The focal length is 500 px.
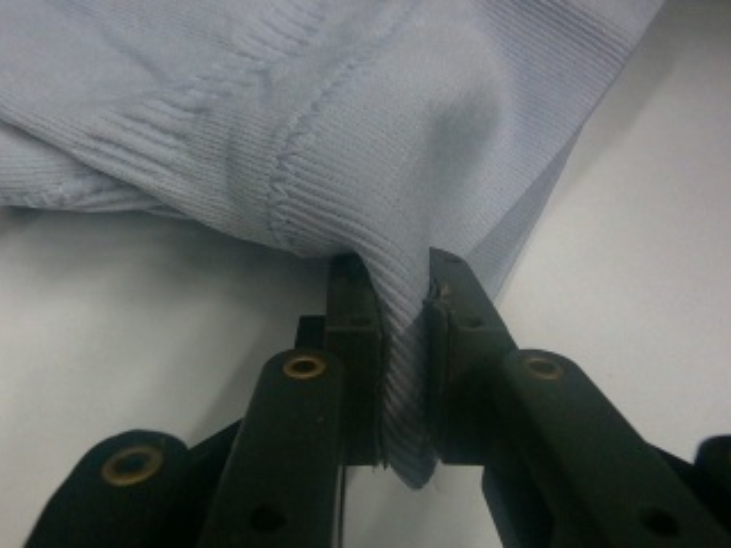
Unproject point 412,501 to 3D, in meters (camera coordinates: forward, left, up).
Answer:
(0.115, -0.011, -0.053)

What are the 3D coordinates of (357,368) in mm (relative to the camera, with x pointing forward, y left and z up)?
(79, 1, -15)

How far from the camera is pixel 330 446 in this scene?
5.7cm

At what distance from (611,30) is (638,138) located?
0.046 metres

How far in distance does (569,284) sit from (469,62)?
66 mm

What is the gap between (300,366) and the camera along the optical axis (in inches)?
2.90

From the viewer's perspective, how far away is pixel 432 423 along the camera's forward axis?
8.4 cm

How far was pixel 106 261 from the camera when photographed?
0.130 m

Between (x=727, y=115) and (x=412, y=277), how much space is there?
146 millimetres

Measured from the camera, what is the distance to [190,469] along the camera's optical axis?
0.060 m

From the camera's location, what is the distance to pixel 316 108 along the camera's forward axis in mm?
94

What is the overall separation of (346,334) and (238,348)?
56 mm

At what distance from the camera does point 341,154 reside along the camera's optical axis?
0.093 meters

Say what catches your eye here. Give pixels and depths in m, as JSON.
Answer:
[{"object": "cloth", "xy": [241, 124], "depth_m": 0.094}]

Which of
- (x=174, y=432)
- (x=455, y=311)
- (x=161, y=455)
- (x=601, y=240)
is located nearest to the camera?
(x=161, y=455)

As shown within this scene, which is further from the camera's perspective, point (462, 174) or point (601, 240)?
point (601, 240)

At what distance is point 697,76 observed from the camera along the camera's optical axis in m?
0.176

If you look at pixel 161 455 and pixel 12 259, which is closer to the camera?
pixel 161 455
